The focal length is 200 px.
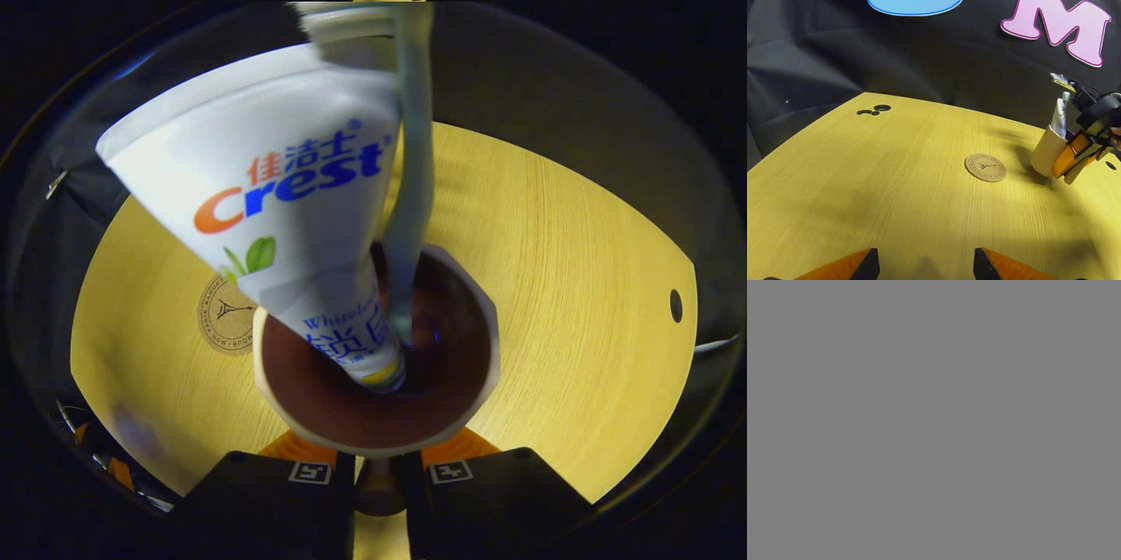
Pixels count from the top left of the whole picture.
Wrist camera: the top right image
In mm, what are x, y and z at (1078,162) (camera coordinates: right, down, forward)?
(278, 38, 301)

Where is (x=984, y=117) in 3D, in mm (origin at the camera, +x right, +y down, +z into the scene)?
(170, -91, 643)

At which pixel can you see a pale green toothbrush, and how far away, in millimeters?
[1066,96], 319 millimeters

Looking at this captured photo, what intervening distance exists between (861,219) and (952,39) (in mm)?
560

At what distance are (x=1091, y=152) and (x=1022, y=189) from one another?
16.2 centimetres

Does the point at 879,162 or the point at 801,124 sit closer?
the point at 879,162

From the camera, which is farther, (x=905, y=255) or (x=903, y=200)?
(x=903, y=200)

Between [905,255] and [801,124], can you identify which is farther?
[801,124]

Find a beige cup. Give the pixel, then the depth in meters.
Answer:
(1047, 151), 0.348 meters

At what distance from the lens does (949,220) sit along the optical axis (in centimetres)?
25.6

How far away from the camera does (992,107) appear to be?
0.656 metres

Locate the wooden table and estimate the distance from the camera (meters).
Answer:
[856,199], 0.264 meters

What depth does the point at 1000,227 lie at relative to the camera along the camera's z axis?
0.252m

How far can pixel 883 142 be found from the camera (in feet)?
1.375

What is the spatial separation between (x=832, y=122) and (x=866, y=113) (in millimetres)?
102

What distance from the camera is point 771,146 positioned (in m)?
0.522

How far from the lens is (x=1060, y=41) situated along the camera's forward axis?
428 millimetres

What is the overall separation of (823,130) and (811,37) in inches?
16.13

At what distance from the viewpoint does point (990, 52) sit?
1.703 ft

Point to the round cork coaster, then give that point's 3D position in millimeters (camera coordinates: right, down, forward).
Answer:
(985, 166), at (108, 62, 390)

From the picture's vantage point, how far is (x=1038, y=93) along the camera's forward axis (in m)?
0.576
